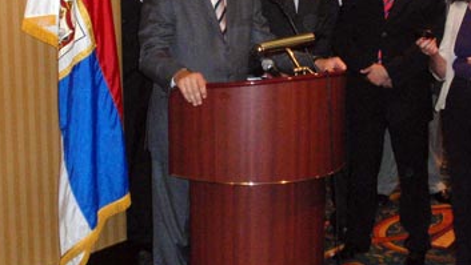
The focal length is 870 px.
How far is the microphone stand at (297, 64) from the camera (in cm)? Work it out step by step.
Edges: (286, 48), (313, 74)
Real span ≈ 12.9 cm
Apparent span = √((313 - 286)² + (74 - 48)²) = 37 px
Distance = focal length · real span / apparent span = 870 · 12.9 / 37 = 303.3 cm
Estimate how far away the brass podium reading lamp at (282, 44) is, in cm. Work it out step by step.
Edges: (256, 49), (315, 37)
Real span ≈ 19.8 cm
Apparent span = √((315 - 256)² + (49 - 37)²) = 60 px
Distance = focal length · real span / apparent span = 870 · 19.8 / 60 = 287.1 cm
